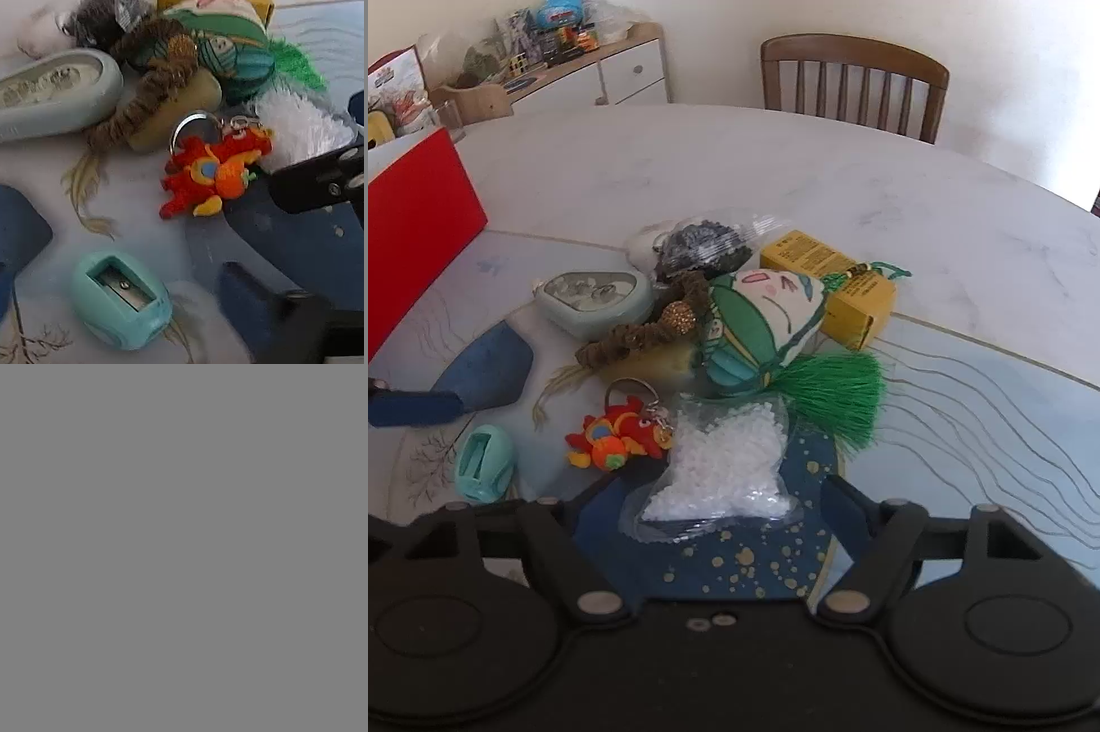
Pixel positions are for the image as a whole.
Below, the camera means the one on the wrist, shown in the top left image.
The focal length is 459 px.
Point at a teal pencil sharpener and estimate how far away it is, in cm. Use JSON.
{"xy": [121, 307], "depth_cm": 15.1}
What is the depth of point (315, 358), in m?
0.074
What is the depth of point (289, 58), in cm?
26.5
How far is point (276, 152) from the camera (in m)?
0.200
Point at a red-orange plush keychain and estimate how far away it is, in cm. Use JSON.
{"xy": [212, 172], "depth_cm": 19.1}
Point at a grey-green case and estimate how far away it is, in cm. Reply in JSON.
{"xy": [41, 103], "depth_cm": 20.9}
